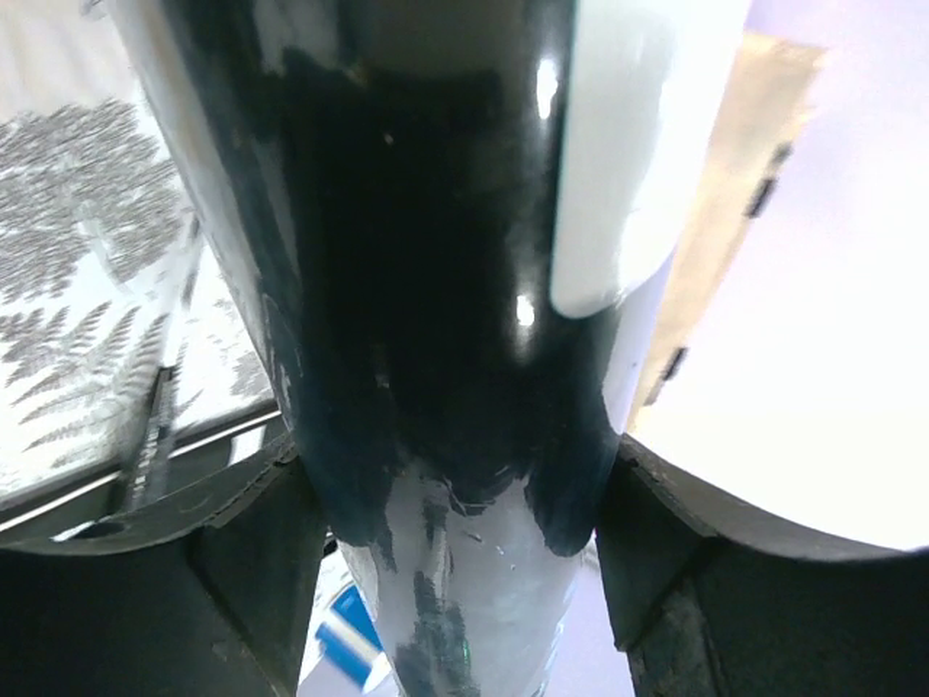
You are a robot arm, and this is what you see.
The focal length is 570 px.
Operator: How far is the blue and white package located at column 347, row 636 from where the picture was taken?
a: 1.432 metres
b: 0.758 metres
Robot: b
